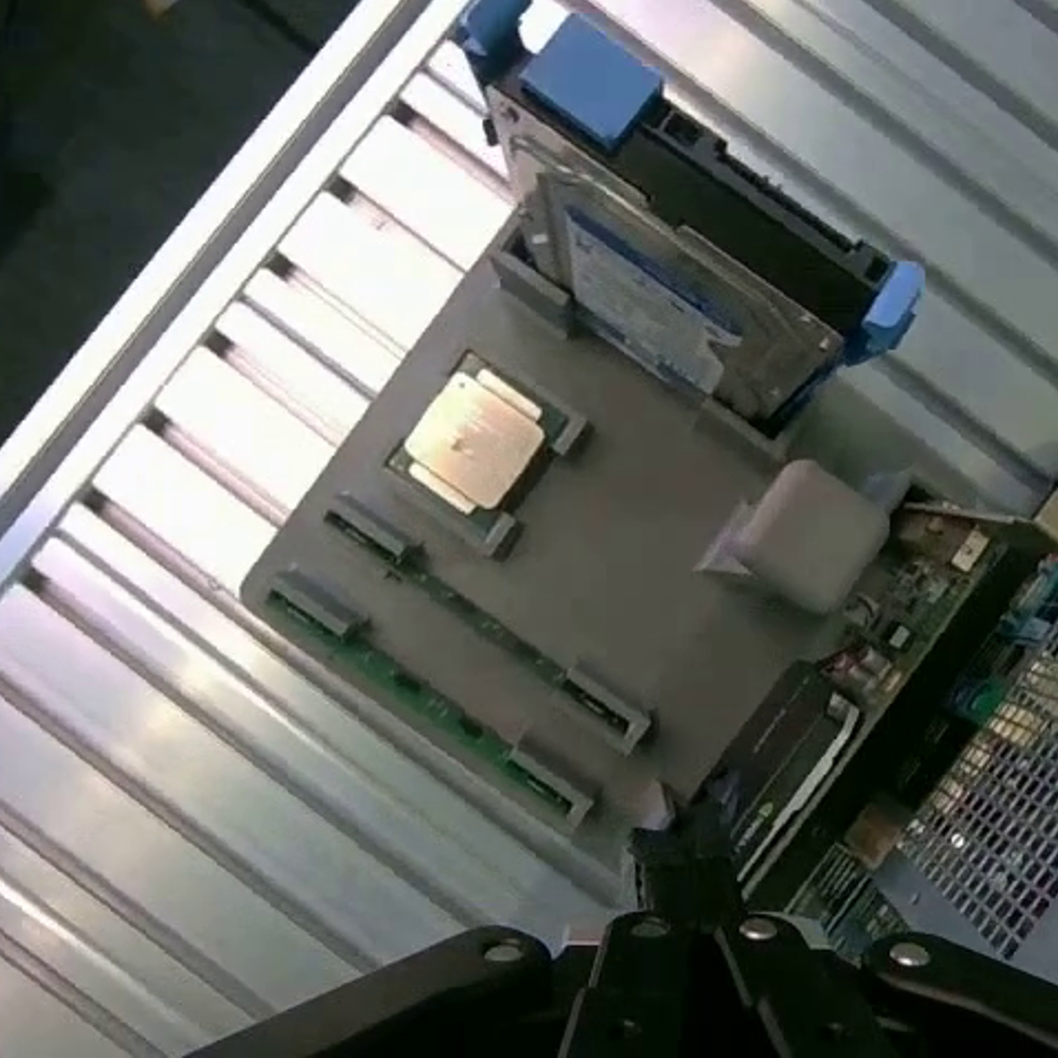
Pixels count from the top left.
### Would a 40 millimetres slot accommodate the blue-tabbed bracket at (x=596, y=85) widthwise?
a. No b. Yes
b. Yes

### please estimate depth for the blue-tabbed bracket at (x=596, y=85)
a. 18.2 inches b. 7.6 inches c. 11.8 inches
b. 7.6 inches

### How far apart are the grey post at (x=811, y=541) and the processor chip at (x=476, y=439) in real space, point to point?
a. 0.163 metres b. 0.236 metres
a. 0.163 metres

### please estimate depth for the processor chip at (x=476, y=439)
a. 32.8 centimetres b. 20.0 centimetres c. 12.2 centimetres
a. 32.8 centimetres

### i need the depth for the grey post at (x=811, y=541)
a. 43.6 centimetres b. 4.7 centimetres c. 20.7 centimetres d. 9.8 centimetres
c. 20.7 centimetres

